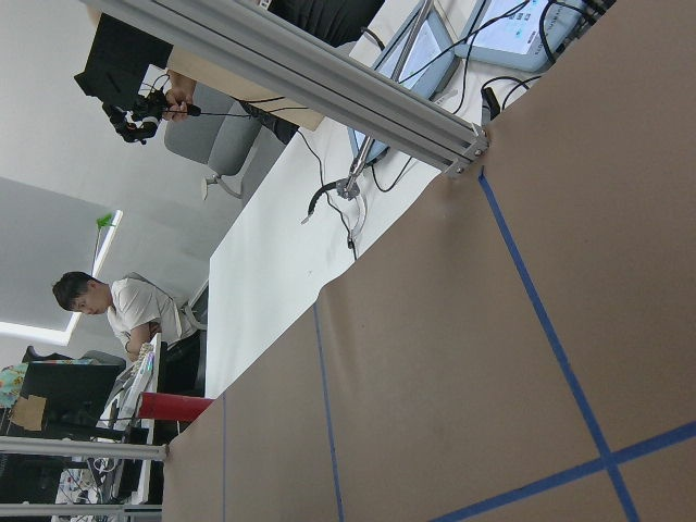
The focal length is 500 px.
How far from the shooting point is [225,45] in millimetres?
469

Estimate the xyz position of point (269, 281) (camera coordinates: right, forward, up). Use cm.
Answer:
(-21.4, 134.5, -5.8)

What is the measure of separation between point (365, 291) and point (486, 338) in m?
0.251

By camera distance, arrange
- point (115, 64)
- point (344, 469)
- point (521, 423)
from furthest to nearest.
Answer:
1. point (115, 64)
2. point (344, 469)
3. point (521, 423)

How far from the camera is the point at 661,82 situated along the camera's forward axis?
461mm

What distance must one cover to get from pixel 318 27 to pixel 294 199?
491 millimetres

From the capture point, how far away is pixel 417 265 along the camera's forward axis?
0.685m

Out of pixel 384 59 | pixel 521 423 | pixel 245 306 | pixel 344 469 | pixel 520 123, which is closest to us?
pixel 521 423

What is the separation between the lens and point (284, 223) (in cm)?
135.0

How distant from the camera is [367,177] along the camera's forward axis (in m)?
1.054

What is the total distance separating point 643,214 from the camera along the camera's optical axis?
1.460ft

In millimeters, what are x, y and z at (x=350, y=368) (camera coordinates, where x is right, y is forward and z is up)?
(2, 755, -164)

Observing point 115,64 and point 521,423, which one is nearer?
point 521,423

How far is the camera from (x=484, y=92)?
73.9 centimetres

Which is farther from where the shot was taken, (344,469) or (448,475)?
(344,469)

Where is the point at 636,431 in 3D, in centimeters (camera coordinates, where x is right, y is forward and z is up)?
(23.3, 40.6, -13.9)

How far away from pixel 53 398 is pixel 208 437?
1163 millimetres

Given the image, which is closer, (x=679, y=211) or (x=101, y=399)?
(x=679, y=211)

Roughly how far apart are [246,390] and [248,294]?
0.436 m

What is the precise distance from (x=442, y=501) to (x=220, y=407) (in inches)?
28.09

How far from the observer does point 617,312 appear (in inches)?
17.45

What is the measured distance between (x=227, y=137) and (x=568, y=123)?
89.64 inches

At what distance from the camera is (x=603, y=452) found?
0.424m
